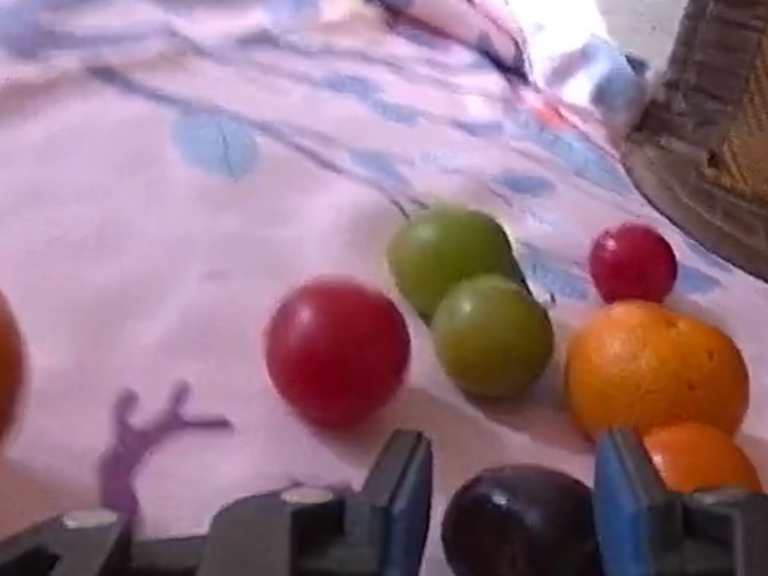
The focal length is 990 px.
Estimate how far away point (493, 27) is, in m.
0.446
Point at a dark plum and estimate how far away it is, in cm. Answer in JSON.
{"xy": [519, 538], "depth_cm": 15.9}
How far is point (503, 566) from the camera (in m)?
0.159
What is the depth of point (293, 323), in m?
0.190
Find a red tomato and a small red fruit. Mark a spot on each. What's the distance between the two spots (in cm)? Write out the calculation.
Red tomato: pixel (336, 348), depth: about 18.8 cm
Small red fruit: pixel (634, 262), depth: about 27.4 cm
Gap in the image plane: about 7.0 cm
Depth gap = 27.4 - 18.8 = 8.6 cm
Total distance = sqrt(gap in the image plane^2 + depth gap^2) = sqrt(7.0^2 + 8.6^2) = 11.1 cm
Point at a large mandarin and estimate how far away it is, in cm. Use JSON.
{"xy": [654, 368], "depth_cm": 20.3}
